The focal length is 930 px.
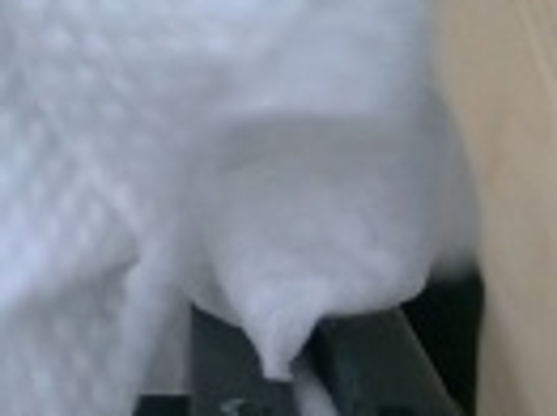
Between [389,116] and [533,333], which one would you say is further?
[533,333]

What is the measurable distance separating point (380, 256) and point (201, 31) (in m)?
0.027

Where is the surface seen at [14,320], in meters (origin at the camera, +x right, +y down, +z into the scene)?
(-0.026, 0.011, 0.089)

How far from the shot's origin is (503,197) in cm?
26.7

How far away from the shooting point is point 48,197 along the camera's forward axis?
8.9 centimetres

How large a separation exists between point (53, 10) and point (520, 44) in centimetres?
22.6

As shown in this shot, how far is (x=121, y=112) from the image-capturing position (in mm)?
87

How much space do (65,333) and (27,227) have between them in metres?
0.012

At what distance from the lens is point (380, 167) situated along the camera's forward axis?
0.289 ft

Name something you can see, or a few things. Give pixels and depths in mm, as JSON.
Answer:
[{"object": "white wipe", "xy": [184, 171], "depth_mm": 88}]

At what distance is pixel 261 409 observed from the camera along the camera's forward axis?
0.081 metres

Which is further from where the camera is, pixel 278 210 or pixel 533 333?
pixel 533 333

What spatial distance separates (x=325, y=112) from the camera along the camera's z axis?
86 millimetres

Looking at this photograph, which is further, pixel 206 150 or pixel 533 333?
pixel 533 333

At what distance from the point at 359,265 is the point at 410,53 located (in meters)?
0.020

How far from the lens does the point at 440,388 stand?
83mm

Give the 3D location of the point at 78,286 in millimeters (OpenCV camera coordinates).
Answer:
(-20, 8, 91)

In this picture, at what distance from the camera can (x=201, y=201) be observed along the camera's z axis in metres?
0.089
